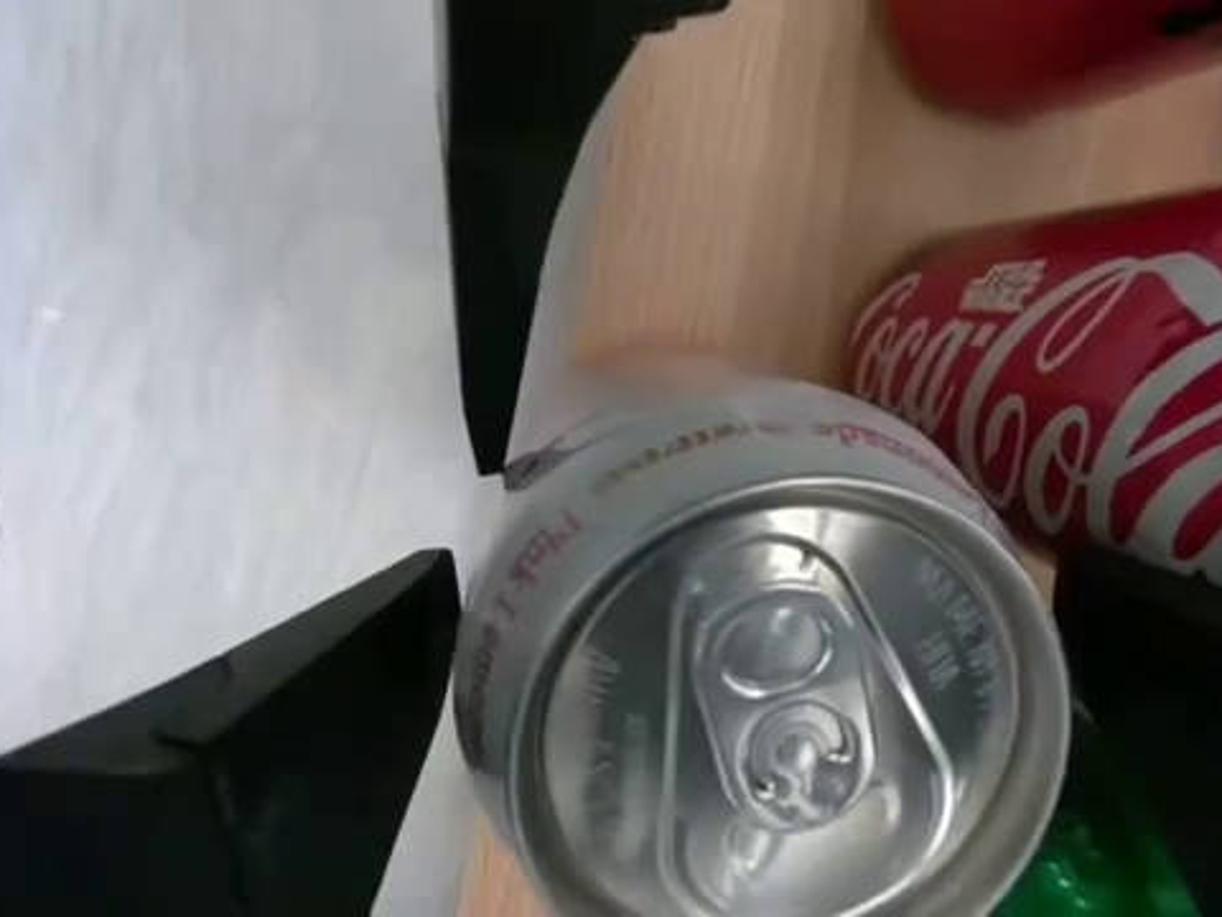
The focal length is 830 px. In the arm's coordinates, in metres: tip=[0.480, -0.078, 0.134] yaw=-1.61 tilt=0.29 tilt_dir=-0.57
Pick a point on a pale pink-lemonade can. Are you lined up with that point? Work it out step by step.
Pale pink-lemonade can: pixel (754, 668)
Where the gripper would land: (756, 601)
Offset right in the image ≈ -0.006 m
Offset up in the image ≈ 0.000 m
Image right, in the arm's axes = (cos(yaw), sin(yaw)) = (cos(-1.61), sin(-1.61)) = (-0.039, -0.999)
Image up, in the arm's axes = (-sin(yaw), cos(yaw)) = (0.999, -0.039)
Move = offset right × image right + offset up × image up = -0.006 × (-0.039, -0.999) + 0.000 × (0.999, -0.039) = (0.000, 0.006) m
New position = tip + move = (0.480, -0.078) + (0.000, 0.006) = (0.480, -0.072) m
Length of the move = √(0.000² + 0.006²) = 0.006 m
Lined up (within 0.02 m)? 0.006 < 0.02, so yes
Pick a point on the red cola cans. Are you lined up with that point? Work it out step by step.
Red cola cans: pixel (1136, 360)
Where the gripper would land: (756, 601)
Offset right in the image ≈ 0.044 m
Offset up in the image ≈ 0.032 m
Image right, in the arm's axes = (cos(yaw), sin(yaw)) = (cos(-1.61), sin(-1.61)) = (-0.039, -0.999)
Image up, in the arm's axes = (-sin(yaw), cos(yaw)) = (0.999, -0.039)
Move = offset right × image right + offset up × image up = 0.044 × (-0.039, -0.999) + 0.032 × (0.999, -0.039) = (0.030, -0.045) m
New position = tip + move = (0.480, -0.078) + (0.030, -0.045) = (0.510, -0.123) m
Length of the move = √(0.030² + (-0.045)²) = 0.054 m
Lined up (within 0.02 m)? 0.054 ≥ 0.02, so no
